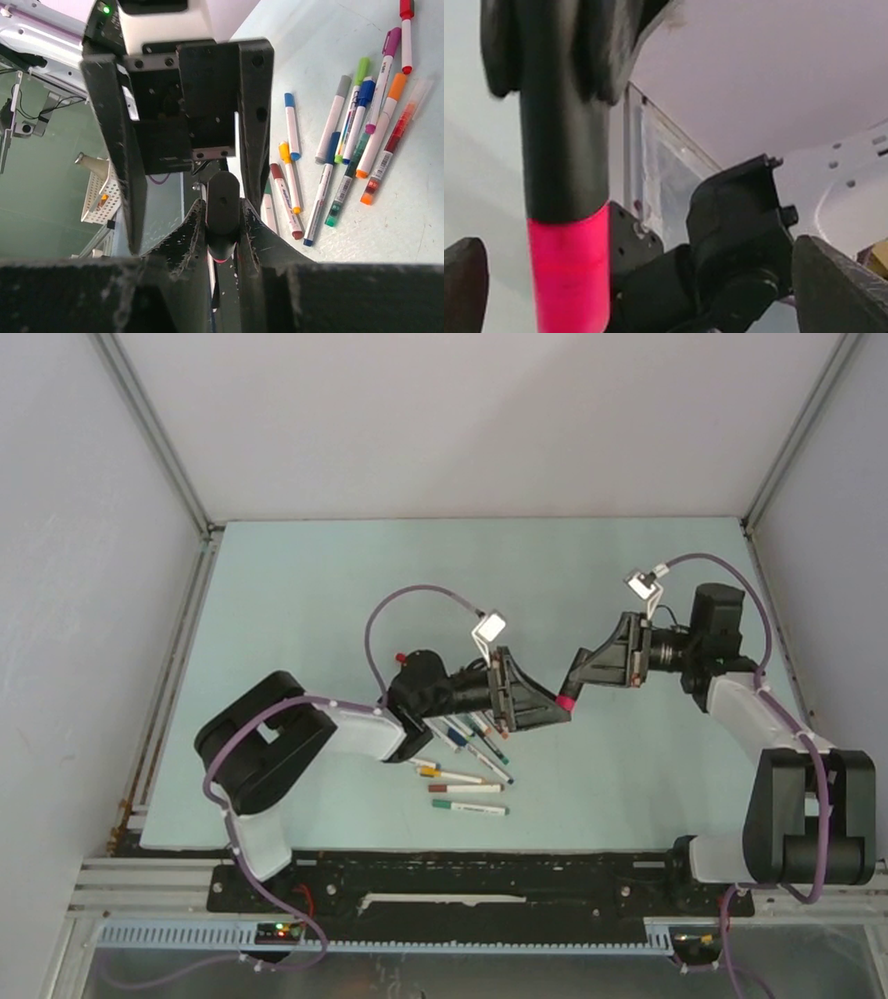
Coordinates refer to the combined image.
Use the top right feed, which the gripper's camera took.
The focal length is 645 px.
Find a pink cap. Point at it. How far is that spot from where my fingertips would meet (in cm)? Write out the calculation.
Where the fingertips would meet: at (639, 248), depth: about 14.9 cm
Pink cap: at (568, 283), depth: about 13.4 cm
Ahead = object depth - fingertip depth = 13.4 - 14.9 = -1.5 cm
Right of the fingertips: about -1.5 cm
Down from the fingertips: about 0.6 cm
Straight-line distance = sqrt(ahead^2 + right^2 + down^2) = sqrt((-1.5)^2 + (-1.5)^2 + 0.6^2) = 2.2 cm
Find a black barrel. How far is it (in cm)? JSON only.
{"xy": [549, 37], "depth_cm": 11.6}
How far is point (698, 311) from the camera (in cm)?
40.8
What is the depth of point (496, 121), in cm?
47.4
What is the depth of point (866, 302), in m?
0.10
